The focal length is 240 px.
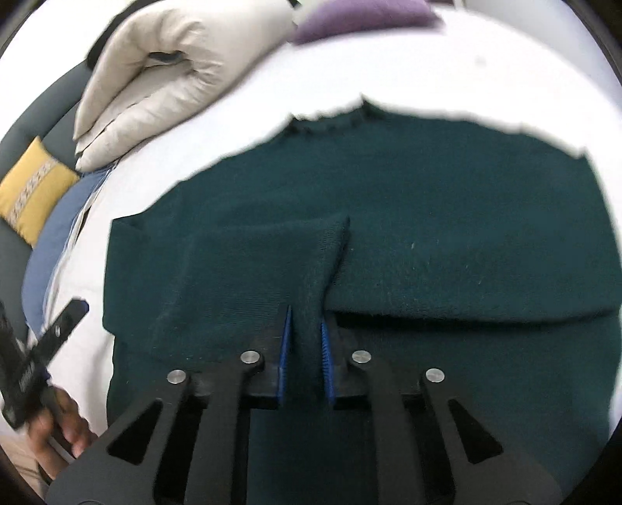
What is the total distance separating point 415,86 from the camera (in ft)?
0.826

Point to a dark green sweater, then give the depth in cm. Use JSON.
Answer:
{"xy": [428, 218], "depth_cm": 15.0}

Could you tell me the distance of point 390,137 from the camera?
20.7cm

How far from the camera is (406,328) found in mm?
121

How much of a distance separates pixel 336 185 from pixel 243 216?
0.087 meters

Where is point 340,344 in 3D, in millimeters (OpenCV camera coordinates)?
(12, 36, 92)

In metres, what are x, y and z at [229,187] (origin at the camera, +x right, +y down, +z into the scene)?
(-0.089, -0.074, 0.243)

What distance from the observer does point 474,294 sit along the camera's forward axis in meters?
0.111

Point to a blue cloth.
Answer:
(51,249)

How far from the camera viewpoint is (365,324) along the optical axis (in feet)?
0.429

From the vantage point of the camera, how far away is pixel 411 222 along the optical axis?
0.153 m

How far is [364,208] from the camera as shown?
17.3cm

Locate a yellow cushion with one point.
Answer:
[35,190]

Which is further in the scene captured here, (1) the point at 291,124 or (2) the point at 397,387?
(1) the point at 291,124

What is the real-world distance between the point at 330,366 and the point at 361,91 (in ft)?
1.163

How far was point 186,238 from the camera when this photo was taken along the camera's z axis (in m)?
0.220

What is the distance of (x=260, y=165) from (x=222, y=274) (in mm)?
136

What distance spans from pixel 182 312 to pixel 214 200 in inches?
4.99

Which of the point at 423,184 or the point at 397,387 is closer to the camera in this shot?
the point at 397,387

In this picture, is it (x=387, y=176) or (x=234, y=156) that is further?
(x=234, y=156)
